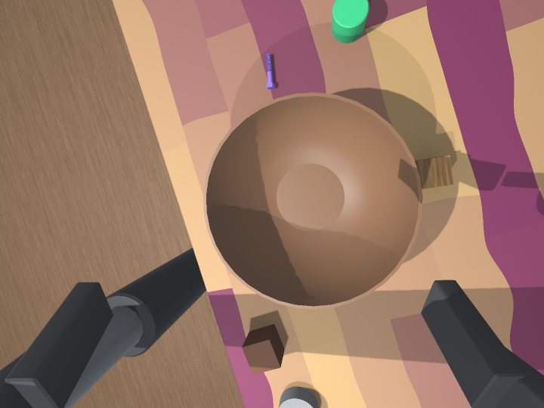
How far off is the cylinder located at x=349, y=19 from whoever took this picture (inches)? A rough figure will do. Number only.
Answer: 11
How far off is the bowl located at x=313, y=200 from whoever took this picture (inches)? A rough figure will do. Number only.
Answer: 13
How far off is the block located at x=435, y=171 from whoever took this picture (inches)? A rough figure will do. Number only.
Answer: 11
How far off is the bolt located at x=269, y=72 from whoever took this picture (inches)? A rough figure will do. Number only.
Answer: 13
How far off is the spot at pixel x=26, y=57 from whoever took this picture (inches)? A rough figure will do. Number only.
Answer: 52
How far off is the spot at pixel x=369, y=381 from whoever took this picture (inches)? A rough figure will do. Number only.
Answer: 14
